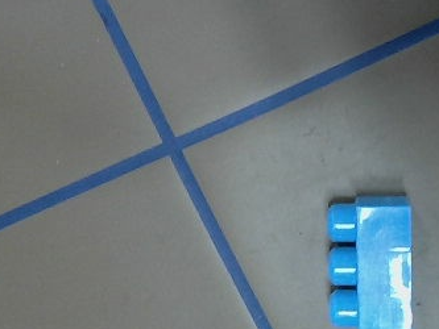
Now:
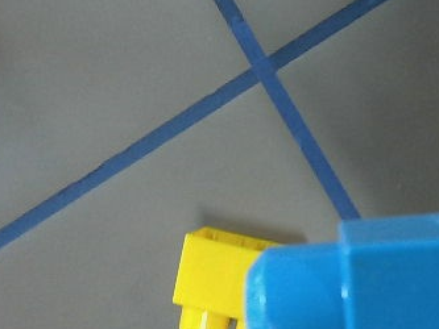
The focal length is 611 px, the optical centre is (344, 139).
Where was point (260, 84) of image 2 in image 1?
out of view
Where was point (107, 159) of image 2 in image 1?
out of view
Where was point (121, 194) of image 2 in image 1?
out of view
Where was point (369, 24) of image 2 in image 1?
out of view
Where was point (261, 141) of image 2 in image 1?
out of view
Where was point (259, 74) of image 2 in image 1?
out of view
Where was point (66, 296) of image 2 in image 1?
out of view
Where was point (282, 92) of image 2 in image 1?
out of view
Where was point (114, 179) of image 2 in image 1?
out of view
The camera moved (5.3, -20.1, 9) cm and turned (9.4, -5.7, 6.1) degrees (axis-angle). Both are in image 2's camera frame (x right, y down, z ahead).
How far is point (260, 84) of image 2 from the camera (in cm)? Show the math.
Same point in image 1: out of view, so can't triangulate
Estimated depth ≈ 35.6 cm
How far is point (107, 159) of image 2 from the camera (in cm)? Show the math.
Same point in image 1: out of view, so can't triangulate
Estimated depth ≈ 36.4 cm
